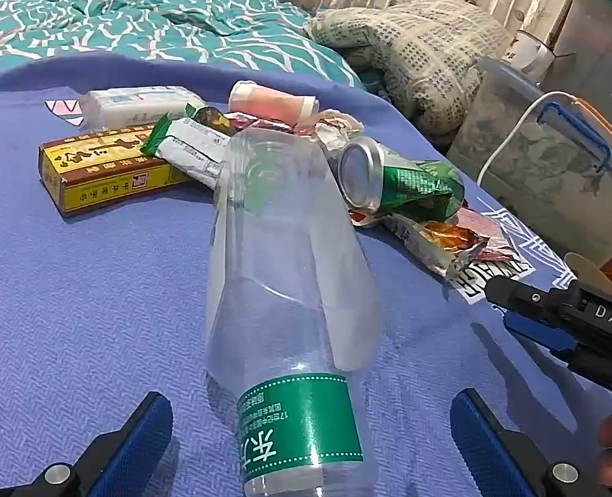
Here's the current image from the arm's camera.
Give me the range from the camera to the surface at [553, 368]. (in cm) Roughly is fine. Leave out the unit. 23
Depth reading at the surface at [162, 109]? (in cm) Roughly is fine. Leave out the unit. 27
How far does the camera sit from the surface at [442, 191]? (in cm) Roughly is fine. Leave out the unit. 26
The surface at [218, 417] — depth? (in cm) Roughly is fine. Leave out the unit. 13
